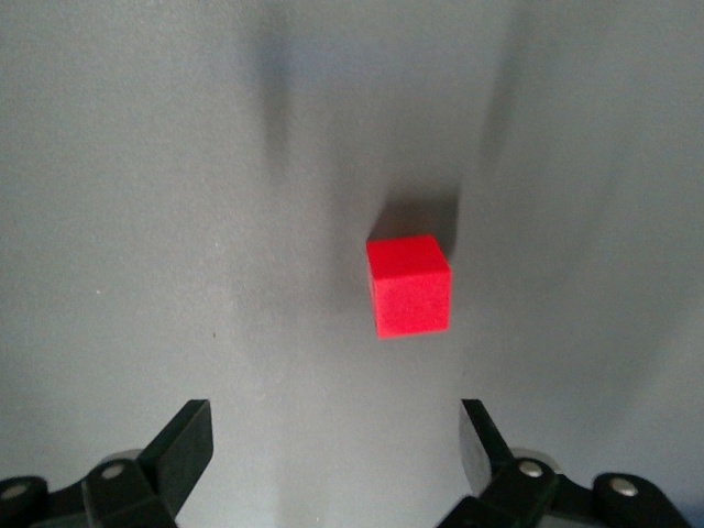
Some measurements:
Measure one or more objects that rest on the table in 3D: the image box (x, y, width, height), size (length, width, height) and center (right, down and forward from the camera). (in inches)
- red cube: [366, 235, 85, 104], [1.4, 1.4, 1.5], [1.0, 0.3, 8.3] in

